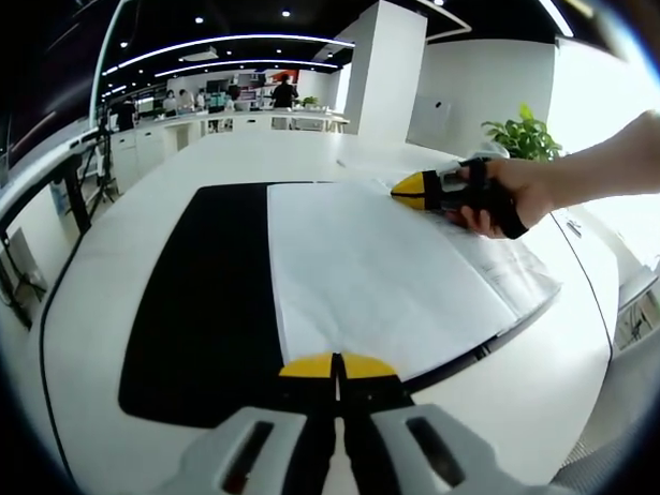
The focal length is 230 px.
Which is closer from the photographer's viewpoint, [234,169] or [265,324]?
[265,324]

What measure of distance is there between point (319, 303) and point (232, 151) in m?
0.52

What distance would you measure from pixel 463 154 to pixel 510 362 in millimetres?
3129

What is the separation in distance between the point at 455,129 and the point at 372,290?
3.29 metres

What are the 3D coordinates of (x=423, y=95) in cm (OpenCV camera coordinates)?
(149.2, -246.5, 282.8)

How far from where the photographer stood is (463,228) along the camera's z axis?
0.26 meters

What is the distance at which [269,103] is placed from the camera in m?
3.85

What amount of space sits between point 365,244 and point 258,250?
0.10 m

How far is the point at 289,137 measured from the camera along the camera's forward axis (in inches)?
28.40

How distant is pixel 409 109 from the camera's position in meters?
2.51

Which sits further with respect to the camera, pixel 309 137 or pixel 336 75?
pixel 336 75

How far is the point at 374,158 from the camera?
0.58m

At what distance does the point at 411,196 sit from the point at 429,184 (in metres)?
0.03

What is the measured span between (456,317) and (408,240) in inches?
3.88

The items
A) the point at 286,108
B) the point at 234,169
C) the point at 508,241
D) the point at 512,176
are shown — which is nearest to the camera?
the point at 512,176

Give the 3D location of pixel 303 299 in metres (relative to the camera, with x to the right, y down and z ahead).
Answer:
(-0.019, 0.036, 0.155)

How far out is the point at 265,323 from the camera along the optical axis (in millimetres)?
137

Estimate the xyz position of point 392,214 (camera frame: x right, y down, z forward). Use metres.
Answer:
(0.075, -0.040, 0.266)

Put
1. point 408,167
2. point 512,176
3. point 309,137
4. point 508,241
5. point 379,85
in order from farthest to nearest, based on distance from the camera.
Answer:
point 379,85, point 309,137, point 408,167, point 508,241, point 512,176

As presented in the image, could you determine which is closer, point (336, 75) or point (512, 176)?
point (512, 176)

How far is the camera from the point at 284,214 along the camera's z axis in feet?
0.82

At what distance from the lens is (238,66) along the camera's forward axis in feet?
13.82

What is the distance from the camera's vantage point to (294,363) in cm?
9.6
